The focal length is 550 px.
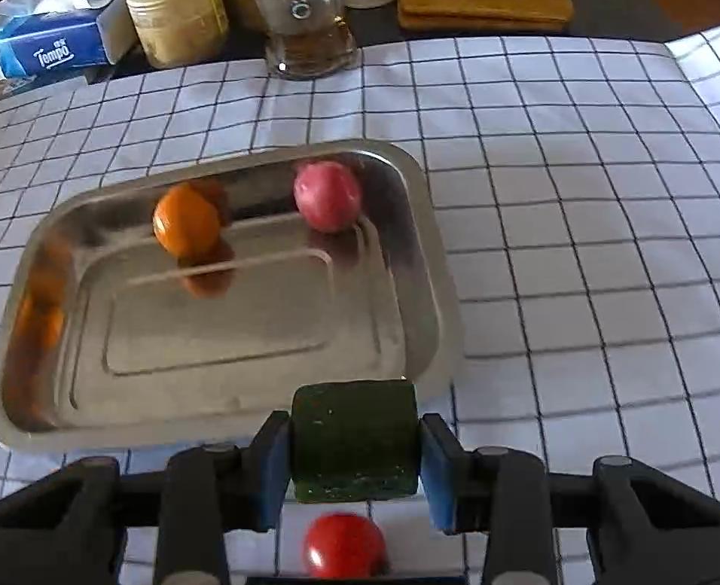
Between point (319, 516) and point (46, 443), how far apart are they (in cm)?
13.9

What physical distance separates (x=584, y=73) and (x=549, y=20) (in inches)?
3.25

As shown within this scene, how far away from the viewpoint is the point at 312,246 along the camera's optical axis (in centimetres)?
33.6

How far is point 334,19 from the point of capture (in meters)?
0.428

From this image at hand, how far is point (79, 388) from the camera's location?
0.293m

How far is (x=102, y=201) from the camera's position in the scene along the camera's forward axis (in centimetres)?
34.0

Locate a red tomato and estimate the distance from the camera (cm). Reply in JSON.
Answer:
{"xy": [343, 545], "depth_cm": 20.6}

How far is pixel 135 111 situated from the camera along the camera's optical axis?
0.457 m

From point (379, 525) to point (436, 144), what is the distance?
0.259 meters

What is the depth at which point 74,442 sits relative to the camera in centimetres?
23.7

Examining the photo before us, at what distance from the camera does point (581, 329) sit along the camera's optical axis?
0.284 m

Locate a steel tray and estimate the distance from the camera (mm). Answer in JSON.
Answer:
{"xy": [428, 261], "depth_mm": 281}

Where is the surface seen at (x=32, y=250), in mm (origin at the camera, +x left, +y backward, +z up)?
(211, -318, 27)

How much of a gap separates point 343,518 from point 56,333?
0.706ft

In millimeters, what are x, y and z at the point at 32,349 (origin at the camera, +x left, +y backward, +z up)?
(193, -290, -34)

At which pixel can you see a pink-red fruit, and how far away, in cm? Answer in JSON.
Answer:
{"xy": [327, 195], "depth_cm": 31.4}

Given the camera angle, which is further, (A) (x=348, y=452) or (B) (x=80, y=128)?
(B) (x=80, y=128)

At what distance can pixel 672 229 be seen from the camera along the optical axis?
31.7 cm

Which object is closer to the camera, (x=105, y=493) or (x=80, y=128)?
(x=105, y=493)

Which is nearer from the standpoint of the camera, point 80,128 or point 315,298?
point 315,298
